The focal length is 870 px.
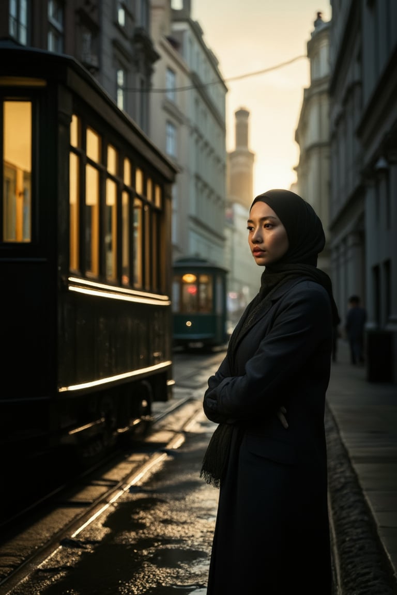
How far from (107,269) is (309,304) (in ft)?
18.7

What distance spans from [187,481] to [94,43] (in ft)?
66.9

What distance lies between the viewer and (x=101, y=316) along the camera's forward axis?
24.6 feet

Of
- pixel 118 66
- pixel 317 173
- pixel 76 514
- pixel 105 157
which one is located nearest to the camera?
pixel 76 514

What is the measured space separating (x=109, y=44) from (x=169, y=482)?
21.7 m

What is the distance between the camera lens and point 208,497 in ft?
22.7

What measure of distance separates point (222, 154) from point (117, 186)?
2366 inches

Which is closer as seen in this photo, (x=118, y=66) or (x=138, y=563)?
(x=138, y=563)

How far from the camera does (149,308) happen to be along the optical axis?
9.83 meters

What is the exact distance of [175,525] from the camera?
6008mm

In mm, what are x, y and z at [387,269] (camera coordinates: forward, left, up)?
(20734, -4496, 658)

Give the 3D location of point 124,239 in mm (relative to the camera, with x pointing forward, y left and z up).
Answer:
(9000, 761, 601)

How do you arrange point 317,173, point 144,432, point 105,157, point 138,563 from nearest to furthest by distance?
1. point 138,563
2. point 105,157
3. point 144,432
4. point 317,173

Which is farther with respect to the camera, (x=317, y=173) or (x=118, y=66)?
(x=317, y=173)

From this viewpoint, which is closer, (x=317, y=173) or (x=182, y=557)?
(x=182, y=557)

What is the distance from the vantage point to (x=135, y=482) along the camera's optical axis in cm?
751

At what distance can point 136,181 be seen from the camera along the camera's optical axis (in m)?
9.41

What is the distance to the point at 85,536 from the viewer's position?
565cm

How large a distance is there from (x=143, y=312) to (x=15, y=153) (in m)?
3.35

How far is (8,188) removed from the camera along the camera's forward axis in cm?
643

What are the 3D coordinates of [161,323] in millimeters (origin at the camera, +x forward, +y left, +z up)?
(10578, 455, -317)

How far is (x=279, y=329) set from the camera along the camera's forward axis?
258 cm

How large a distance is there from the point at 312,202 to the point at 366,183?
32.5 m
